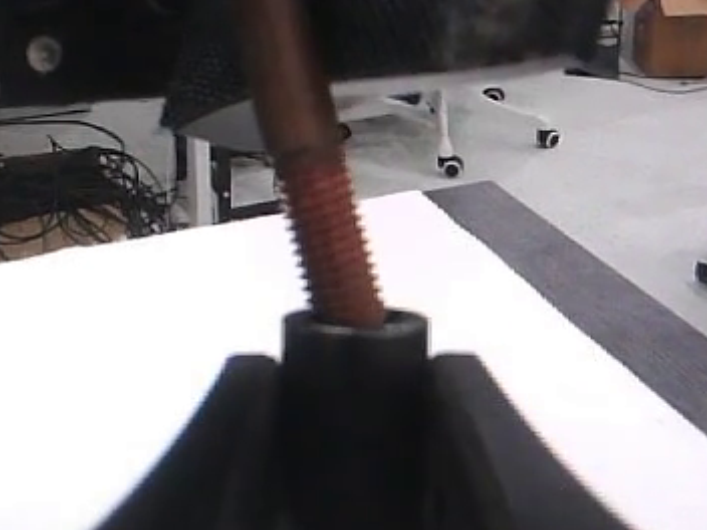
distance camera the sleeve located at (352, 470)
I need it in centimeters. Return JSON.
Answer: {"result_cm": 11.0}
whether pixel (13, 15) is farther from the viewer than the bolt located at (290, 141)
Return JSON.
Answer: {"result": true}
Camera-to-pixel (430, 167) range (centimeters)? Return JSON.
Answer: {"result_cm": 250.0}
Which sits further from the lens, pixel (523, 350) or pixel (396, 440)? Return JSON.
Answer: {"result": "pixel (523, 350)"}
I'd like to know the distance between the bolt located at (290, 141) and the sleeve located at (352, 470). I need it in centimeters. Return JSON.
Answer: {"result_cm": 3.7}
